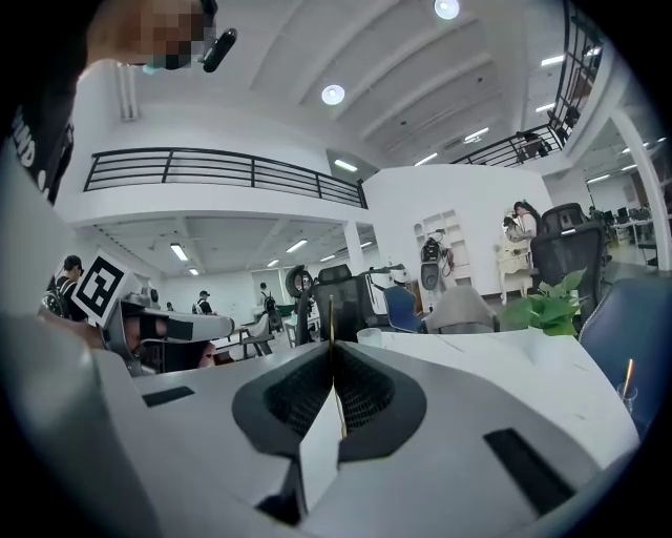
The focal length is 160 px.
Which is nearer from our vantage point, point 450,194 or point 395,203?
point 450,194

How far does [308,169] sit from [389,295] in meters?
3.162

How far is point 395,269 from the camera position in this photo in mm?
3081

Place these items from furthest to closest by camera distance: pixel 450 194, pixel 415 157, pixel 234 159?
pixel 415 157, pixel 450 194, pixel 234 159

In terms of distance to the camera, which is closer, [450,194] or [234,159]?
[234,159]

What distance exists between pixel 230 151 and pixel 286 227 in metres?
2.044

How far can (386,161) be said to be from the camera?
5682 millimetres

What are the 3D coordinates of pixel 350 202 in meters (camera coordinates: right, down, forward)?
(0.356, -1.740, 4.134)

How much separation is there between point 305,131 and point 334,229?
9.243 ft

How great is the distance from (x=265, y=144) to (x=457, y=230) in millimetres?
4344

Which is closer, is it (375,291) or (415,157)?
(375,291)

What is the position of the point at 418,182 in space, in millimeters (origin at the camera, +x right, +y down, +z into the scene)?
(1801, -1857, 3049)

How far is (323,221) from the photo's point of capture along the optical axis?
10.691 ft

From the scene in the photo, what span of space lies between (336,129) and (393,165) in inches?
121.07

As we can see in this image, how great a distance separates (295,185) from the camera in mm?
3054

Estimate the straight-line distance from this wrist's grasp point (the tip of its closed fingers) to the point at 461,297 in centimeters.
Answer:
123.4

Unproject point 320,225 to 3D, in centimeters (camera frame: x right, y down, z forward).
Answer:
(-43.6, -108.7, 413.9)

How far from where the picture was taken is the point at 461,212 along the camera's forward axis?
2.482 m

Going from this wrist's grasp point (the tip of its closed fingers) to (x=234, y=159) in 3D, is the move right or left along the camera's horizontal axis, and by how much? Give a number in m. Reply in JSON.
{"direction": "left", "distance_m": 1.881}

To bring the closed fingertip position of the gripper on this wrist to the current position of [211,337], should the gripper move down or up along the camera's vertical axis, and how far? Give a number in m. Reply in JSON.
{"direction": "down", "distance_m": 0.031}

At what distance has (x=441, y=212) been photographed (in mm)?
2728

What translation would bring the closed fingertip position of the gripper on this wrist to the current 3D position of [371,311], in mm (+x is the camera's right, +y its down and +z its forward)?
(633, 784, 2708)

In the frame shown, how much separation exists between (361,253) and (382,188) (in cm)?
180.2

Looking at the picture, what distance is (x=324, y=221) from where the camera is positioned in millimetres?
3274

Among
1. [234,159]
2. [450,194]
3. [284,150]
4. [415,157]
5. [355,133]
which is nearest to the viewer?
[234,159]

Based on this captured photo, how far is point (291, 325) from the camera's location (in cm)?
238.5

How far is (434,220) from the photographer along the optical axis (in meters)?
2.860
